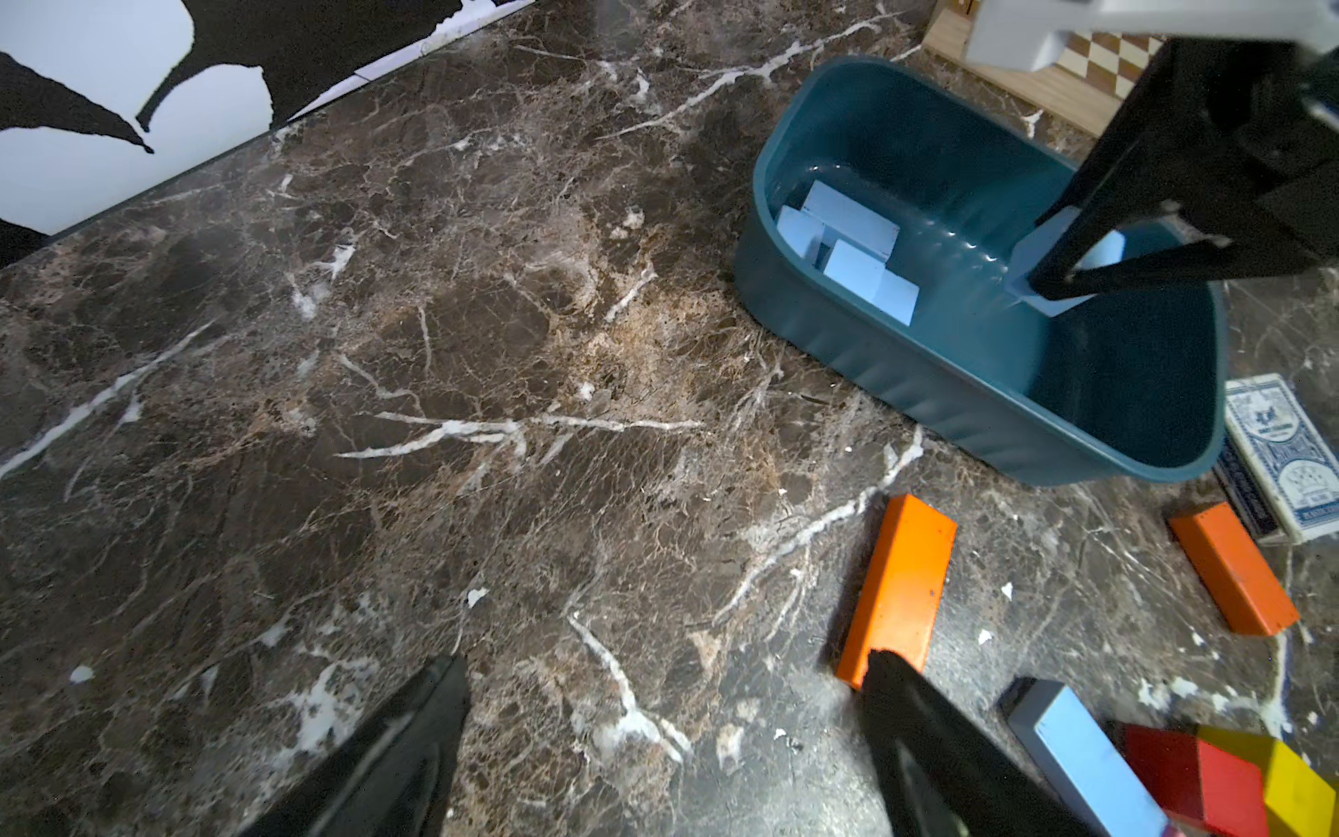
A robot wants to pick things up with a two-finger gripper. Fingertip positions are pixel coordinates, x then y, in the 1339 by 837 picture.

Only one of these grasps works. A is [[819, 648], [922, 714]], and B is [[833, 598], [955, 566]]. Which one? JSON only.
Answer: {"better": "B", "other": "off_balance"}

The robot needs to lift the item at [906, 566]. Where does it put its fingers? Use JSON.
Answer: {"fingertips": [[845, 567], [941, 625]]}

